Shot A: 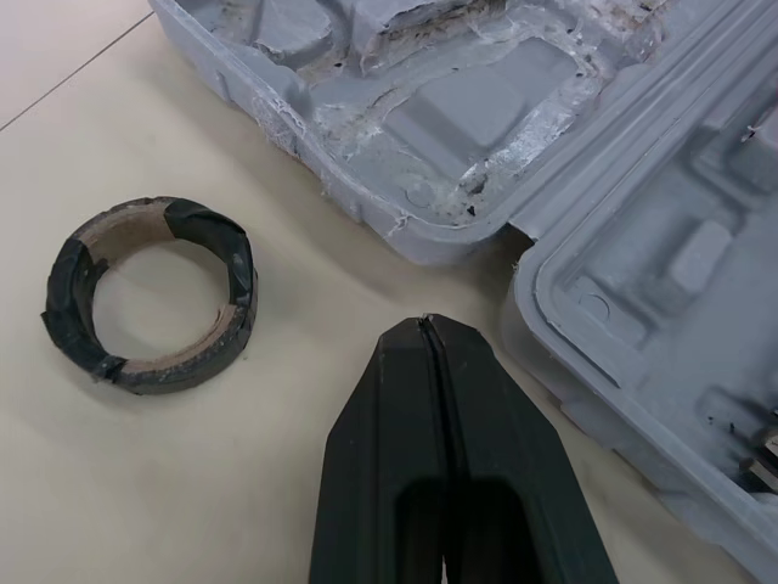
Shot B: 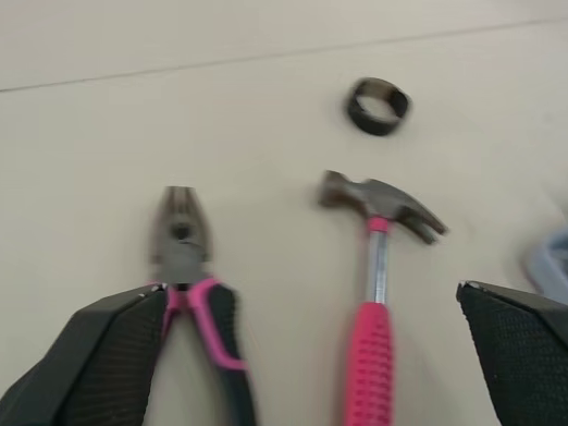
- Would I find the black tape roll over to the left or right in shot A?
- left
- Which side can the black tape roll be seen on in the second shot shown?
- right
